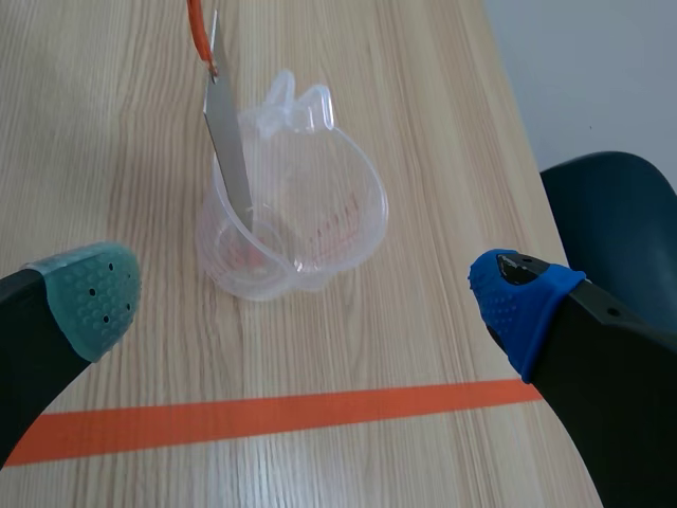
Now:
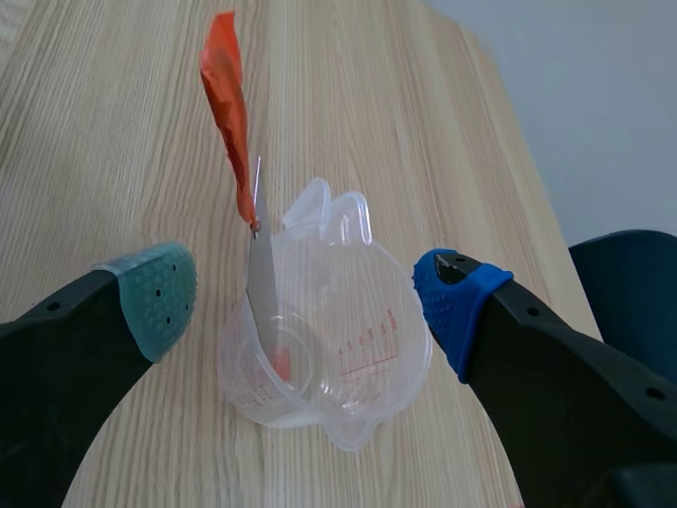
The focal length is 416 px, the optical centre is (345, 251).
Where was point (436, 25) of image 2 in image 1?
out of view
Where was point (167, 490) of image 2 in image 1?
[156, 347]
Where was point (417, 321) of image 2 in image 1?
[374, 193]
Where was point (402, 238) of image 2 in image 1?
[373, 147]
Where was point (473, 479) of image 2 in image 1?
[434, 358]
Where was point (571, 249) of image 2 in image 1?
[542, 173]
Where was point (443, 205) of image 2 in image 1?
[415, 120]
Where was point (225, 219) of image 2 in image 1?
[200, 120]
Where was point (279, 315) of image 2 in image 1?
[253, 208]
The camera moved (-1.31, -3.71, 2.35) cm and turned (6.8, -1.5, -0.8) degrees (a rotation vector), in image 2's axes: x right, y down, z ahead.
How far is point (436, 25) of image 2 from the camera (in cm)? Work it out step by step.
Same point in image 1: out of view, so can't triangulate
Estimated depth: about 61.6 cm
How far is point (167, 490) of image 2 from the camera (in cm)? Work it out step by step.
Same point in image 1: (156, 347)
Lens distortion: small
Corrected for the turn = (156, 347) rotated by (-6.8, 1.5, 0.8) degrees = (161, 397)
Shift in y = 397 - 490 = -93 px
Pixels from centre = 397 - 251 = 146 px
Depth = (focal length * move down - pixels from centre * move ahead) / shift = (416 * (-3.71) - 146 * 2.35) / (-93) = (-1543.36 - 343.1) / (-93) = -1886.46 / (-93) = 20.3 cm
